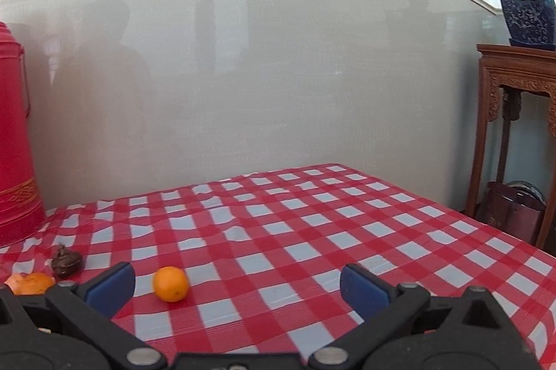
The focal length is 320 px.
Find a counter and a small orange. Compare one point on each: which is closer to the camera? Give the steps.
Counter: pixel (332, 225), depth ≈ 38.8 cm
Small orange: pixel (171, 283), depth ≈ 25.6 cm
Compare the depths: 25.6 < 38.8
Closer to the camera: small orange
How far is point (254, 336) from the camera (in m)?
0.221
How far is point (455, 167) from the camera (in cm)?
87.8
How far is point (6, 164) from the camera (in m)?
0.348
